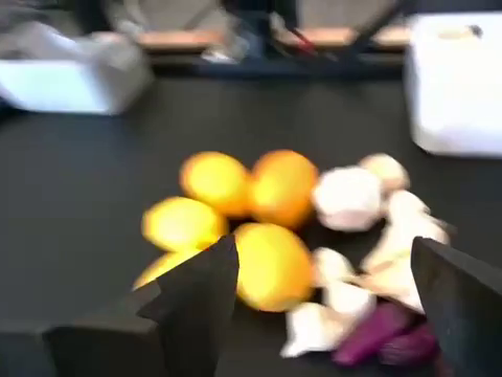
[request] To group a napkin with the whitish bulb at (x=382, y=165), which side of the photo, right or left, should it be placed on?
[reply] Right
[request] Would pushing the whitish bulb toward the gripper mean moving it leftward in the camera's view?
[reply] Yes
